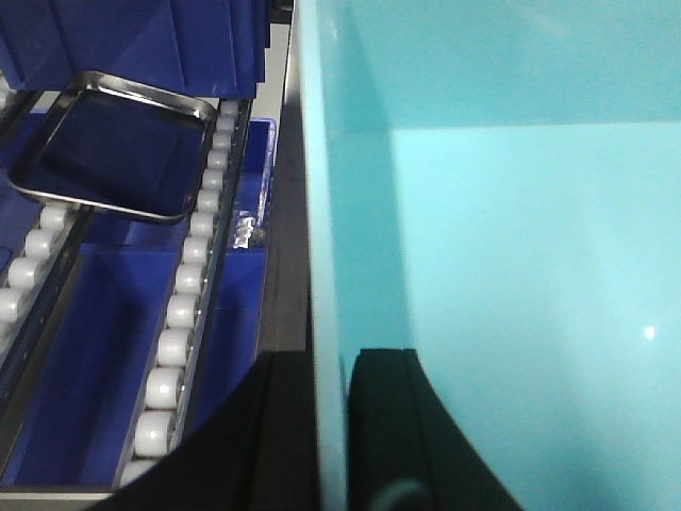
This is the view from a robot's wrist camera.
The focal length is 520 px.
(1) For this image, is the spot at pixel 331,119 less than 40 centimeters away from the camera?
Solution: Yes
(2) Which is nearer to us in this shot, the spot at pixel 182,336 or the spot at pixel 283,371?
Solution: The spot at pixel 283,371
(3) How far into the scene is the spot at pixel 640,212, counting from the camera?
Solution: 21.4 centimeters
